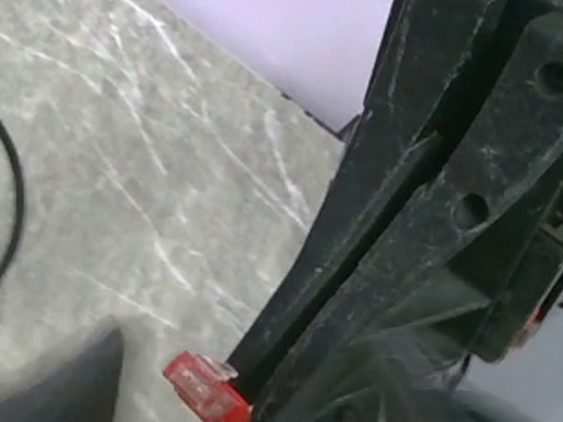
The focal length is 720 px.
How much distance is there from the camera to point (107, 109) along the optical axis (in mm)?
560

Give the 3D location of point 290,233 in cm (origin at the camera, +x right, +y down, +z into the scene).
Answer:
(0.8, 2.0, 60.6)

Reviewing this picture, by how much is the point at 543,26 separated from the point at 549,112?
0.059ft

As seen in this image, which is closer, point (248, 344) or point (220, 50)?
point (248, 344)

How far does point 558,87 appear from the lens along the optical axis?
15.4 cm

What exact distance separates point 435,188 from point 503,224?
26 mm

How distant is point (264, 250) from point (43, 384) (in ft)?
1.545

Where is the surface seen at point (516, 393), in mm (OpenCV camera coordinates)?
(218, 170, 658)

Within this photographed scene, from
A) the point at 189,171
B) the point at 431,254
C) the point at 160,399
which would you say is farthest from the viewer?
the point at 189,171

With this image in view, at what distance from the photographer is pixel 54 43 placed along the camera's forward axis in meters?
0.566

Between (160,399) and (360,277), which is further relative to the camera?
(160,399)

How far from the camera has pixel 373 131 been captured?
0.569ft

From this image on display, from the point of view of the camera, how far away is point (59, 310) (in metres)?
0.437

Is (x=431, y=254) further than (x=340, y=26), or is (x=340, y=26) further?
(x=340, y=26)

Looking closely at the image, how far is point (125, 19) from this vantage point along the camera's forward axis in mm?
635

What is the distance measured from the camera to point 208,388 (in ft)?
0.492

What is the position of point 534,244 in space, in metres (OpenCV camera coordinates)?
(0.065, 0.009, 0.183)

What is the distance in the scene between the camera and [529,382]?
0.680 meters

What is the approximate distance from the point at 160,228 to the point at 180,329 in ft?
0.264

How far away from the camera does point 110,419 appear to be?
14.1 centimetres

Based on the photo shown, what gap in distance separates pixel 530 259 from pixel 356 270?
4.9cm

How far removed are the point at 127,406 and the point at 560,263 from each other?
1.030 ft

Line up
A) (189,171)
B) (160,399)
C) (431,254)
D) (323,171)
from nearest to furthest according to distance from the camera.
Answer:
(431,254) → (160,399) → (189,171) → (323,171)
